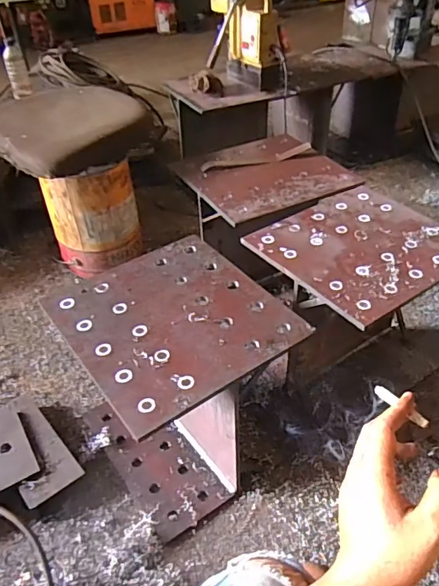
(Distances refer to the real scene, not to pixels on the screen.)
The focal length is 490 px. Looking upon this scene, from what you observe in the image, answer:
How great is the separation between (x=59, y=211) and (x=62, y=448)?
0.789m

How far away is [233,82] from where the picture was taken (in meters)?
2.081

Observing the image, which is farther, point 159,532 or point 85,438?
point 85,438

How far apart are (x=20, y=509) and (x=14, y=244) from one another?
46.16 inches

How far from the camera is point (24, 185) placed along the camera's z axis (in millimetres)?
1947

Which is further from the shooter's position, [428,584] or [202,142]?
[202,142]

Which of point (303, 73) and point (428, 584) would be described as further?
point (303, 73)

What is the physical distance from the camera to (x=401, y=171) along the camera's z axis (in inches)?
92.96

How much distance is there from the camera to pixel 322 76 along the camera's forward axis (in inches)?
86.03

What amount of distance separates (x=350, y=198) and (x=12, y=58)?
1.417 m

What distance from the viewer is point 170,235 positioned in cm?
229.9

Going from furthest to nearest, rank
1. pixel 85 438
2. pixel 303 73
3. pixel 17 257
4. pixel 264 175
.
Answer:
pixel 303 73 → pixel 17 257 → pixel 264 175 → pixel 85 438

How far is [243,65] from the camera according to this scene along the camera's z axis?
6.677ft

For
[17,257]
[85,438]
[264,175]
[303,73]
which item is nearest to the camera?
[85,438]

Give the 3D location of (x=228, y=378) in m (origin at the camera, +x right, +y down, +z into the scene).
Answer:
(0.016, 0.146, 0.826)

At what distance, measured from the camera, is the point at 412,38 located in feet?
7.718

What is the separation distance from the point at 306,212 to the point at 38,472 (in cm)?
87.2

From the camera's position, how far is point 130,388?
0.827m

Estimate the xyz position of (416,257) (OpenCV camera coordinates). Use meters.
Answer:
(0.437, -0.078, 1.072)

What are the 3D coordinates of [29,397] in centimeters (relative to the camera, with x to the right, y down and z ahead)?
(-49.4, 27.4, 128.4)

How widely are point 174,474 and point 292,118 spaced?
70.39 inches

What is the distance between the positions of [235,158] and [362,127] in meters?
1.442

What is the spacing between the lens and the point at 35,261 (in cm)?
188.5
